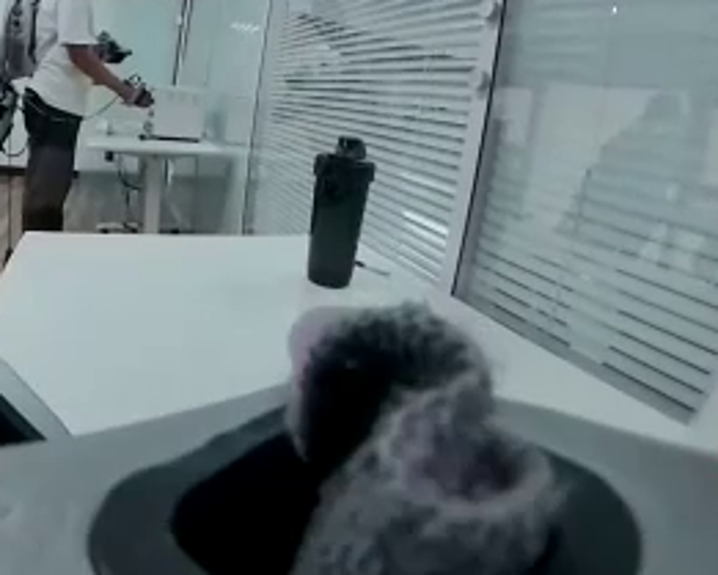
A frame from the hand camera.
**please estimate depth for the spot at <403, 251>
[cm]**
Maybe 76.4 centimetres.

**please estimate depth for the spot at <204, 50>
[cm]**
Maybe 228.2 centimetres.

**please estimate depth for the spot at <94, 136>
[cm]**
Maybe 173.2 centimetres.

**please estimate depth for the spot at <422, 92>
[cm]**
Maybe 67.1 centimetres.

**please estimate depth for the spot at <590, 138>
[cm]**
Maybe 44.1 centimetres.

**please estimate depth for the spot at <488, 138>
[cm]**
Maybe 56.4 centimetres.

